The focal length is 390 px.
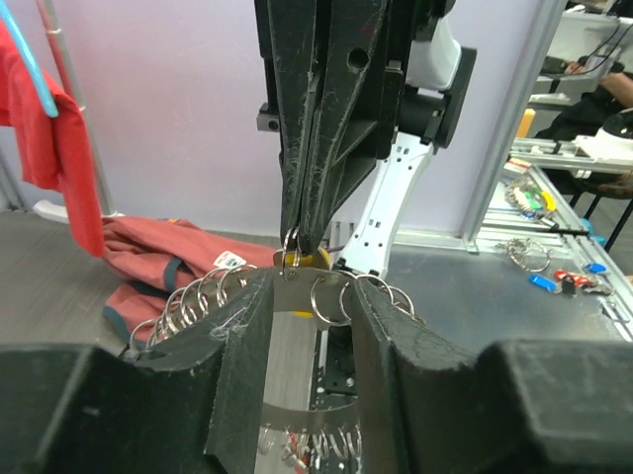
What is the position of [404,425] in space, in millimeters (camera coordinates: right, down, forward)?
(15, 31, 64)

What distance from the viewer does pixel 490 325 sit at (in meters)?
0.645

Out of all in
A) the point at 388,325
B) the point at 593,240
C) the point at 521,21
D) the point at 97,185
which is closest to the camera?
the point at 388,325

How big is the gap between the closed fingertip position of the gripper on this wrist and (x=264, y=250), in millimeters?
564

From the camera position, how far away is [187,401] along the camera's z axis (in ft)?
0.180

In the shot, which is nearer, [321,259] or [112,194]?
[321,259]

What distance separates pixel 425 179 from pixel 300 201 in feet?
2.179

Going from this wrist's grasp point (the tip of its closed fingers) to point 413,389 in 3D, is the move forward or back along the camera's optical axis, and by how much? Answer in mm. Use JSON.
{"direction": "back", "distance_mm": 94}

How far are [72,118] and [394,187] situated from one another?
398 millimetres

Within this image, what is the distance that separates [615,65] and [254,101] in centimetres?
72.3

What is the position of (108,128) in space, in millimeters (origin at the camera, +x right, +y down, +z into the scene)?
(-405, -214, 747)

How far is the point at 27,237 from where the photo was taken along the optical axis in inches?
29.93

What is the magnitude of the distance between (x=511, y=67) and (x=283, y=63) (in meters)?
0.627

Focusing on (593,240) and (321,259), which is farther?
(593,240)

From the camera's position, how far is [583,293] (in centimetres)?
71.9

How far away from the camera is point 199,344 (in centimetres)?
8.2

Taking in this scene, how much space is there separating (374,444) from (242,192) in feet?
2.502

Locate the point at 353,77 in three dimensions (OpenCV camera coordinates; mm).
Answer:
(15, -64, 154)

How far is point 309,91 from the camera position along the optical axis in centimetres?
15.7

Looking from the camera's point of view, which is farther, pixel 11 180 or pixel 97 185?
pixel 11 180

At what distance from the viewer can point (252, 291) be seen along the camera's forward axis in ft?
0.402

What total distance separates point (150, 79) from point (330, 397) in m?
0.615

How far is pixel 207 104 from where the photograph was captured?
70.9cm

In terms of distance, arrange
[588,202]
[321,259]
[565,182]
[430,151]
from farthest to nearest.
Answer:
[588,202]
[565,182]
[430,151]
[321,259]

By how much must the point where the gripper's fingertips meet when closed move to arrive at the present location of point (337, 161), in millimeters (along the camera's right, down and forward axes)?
(11, -50, 18)

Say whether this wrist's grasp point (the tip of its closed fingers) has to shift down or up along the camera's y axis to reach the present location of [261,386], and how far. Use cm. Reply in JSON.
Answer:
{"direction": "down", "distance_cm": 3.0}

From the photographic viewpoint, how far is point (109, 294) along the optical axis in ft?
2.143
